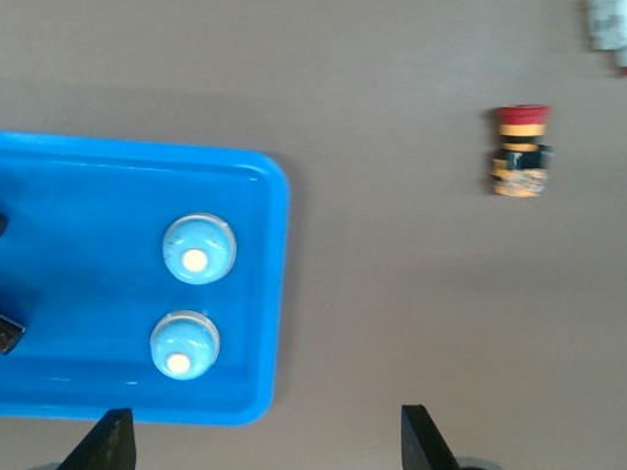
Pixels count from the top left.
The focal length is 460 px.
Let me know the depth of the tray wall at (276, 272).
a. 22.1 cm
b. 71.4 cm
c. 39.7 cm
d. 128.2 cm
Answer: c
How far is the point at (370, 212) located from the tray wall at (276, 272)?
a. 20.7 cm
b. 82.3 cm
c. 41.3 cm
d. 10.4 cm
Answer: d
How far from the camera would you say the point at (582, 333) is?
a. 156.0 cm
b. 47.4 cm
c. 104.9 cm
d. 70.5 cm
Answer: b
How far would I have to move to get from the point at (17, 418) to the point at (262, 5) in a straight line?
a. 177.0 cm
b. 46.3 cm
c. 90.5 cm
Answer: b
